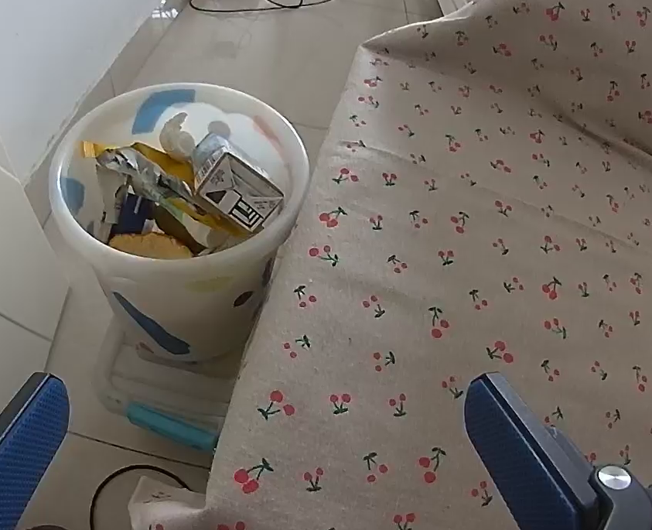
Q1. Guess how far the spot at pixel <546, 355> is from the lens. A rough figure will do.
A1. 27 cm

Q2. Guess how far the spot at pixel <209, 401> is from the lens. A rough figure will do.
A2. 43 cm

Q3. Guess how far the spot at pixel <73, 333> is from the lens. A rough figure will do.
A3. 57 cm

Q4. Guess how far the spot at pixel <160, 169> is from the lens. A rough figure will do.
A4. 36 cm

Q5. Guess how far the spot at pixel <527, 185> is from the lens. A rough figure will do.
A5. 36 cm

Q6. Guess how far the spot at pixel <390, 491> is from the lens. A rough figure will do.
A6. 22 cm

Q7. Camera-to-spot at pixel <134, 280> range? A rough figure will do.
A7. 30 cm

